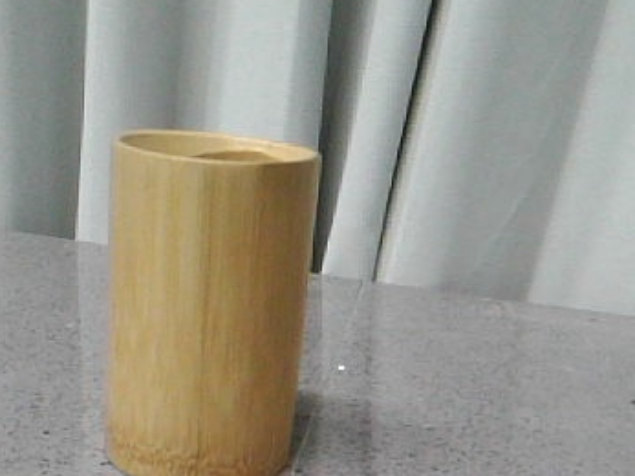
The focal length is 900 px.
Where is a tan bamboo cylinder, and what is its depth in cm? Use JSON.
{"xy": [213, 209], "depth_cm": 31.1}
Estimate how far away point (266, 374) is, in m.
0.344
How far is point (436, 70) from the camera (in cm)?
63.1
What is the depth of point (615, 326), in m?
0.631
